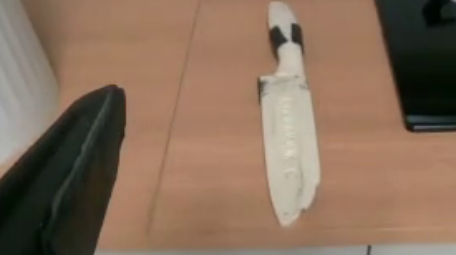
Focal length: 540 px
What gripper opening do I need for the knife at [291, 143]? -> Around 40 millimetres
Estimate depth: the knife at [291, 143]. -> Around 421 millimetres
